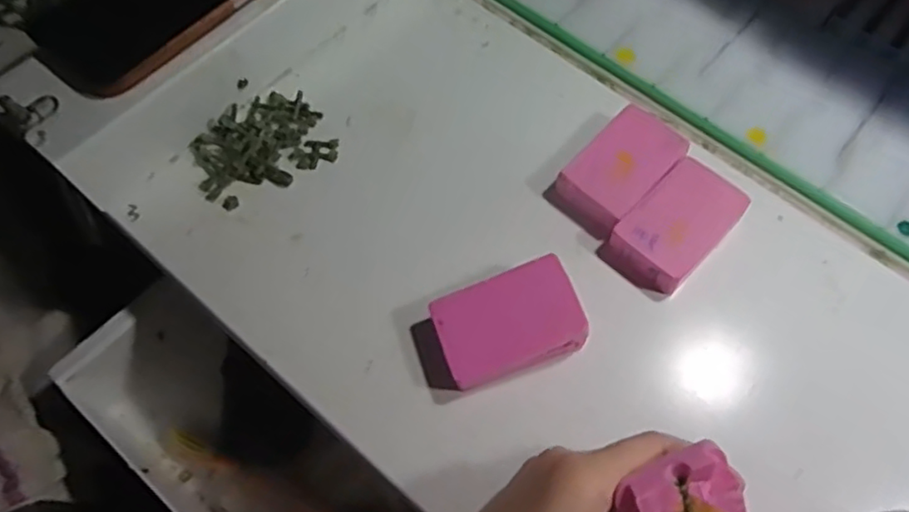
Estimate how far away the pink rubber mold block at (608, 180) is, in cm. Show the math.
Endpoints: (664, 122), (571, 219)
True span ≈ 7.4 cm
Span in pixels = √((664 − 571)² + (219 − 122)²) = 134 px
Focal length ≈ 660 px
Distance = focal length × true span ÷ span in pixels = 660 × 7.4 ÷ 134 = 36.4 cm
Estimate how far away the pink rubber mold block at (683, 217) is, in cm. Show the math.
Endpoints: (722, 177), (626, 278)
True span ≈ 7.5 cm
Span in pixels = √((722 − 626)² + (278 − 177)²) = 139 px
Distance = focal length × true span ÷ span in pixels = 660 × 7.5 ÷ 139 = 35.6 cm
